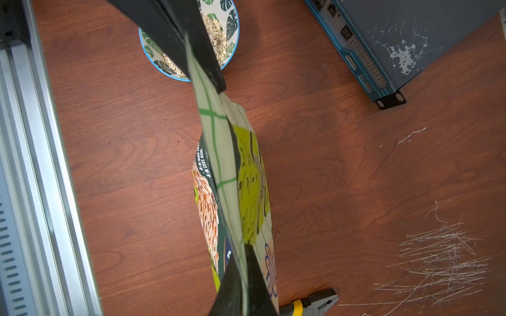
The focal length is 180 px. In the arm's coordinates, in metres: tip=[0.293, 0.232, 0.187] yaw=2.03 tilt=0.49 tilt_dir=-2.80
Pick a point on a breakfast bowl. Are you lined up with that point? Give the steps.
Breakfast bowl: pixel (150, 49)
Going straight down, the gripper lands at: (238, 193)
Offset right in the picture ≈ -0.113 m
Offset up in the picture ≈ 0.175 m
Picture right, in the arm's axes = (cos(yaw), sin(yaw)) = (cos(2.03), sin(2.03)) = (-0.443, 0.896)
Picture up, in the arm's axes = (-sin(yaw), cos(yaw)) = (-0.896, -0.443)
Move = offset right × picture right + offset up × picture up = -0.113 × (-0.443, 0.896) + 0.175 × (-0.896, -0.443) = (-0.107, -0.179) m
Goal = tip + move = (0.293, 0.232) + (-0.107, -0.179) = (0.186, 0.053) m
Length of the move = √((-0.107)² + (-0.179)²) = 0.209 m
Lined up (within 0.02 m)? 0.209 ≥ 0.02, so no
